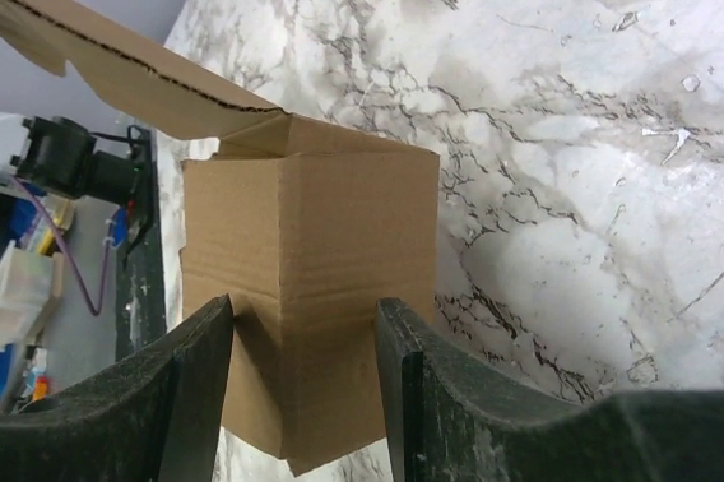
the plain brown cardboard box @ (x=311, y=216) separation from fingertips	1.1 inches.
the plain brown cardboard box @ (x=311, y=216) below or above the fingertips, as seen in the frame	Above.
